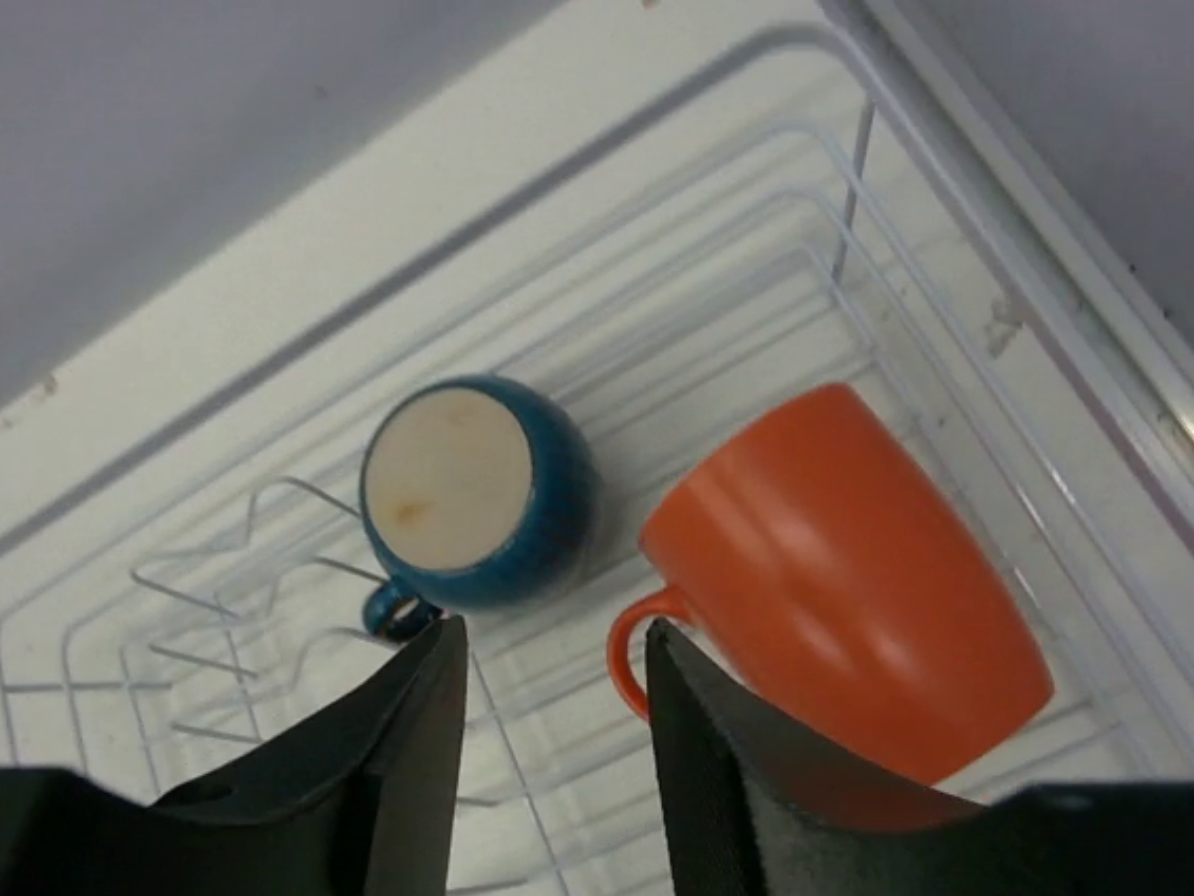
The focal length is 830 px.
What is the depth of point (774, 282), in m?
0.338
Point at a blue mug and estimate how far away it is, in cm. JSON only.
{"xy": [480, 480], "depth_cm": 27.2}
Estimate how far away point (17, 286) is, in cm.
46.3
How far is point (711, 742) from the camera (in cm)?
9.0
